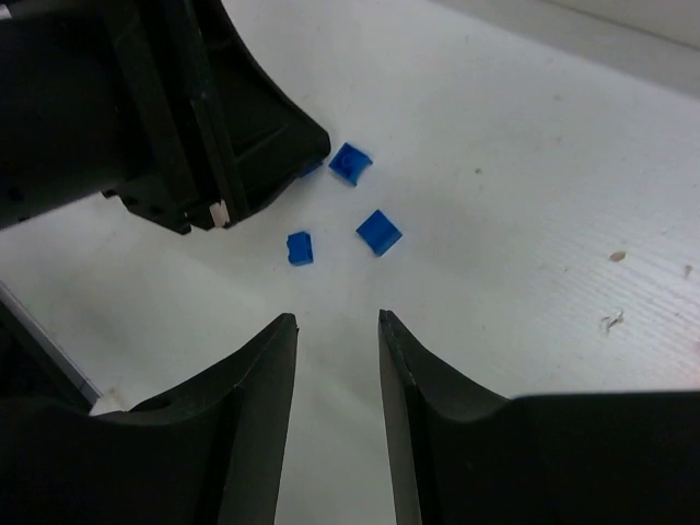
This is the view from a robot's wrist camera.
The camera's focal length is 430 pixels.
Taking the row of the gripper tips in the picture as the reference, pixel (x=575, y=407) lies below it.
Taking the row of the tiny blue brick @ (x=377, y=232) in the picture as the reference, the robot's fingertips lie below it.
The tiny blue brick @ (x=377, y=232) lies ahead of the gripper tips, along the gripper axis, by 66 millimeters.
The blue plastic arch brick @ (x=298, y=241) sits 86 millimeters from the gripper's fingertips.
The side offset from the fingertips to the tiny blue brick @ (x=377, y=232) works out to 18 millimeters to the right.
